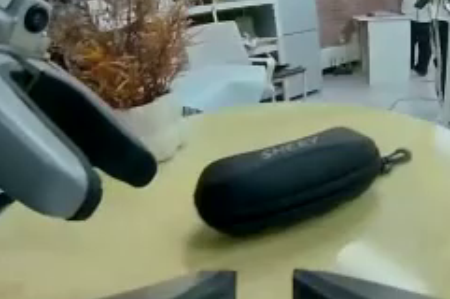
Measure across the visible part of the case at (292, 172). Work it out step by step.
Real size ≈ 6.4 cm
Opposite edges: (284, 142), (305, 220)
Size in pixels = √((305 - 284)² + (220 - 142)²) = 81 px
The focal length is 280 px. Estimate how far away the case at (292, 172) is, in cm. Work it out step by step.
Depth = focal length × real size / size in pixels = 280 × 6.4 / 81 = 22.1 cm
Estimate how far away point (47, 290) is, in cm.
17.5
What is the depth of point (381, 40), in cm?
284.5
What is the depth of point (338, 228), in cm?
21.0
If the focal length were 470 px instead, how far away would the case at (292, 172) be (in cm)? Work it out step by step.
Depth = focal length × real size / size in pixels = 470 × 6.4 / 81 = 37.1 cm
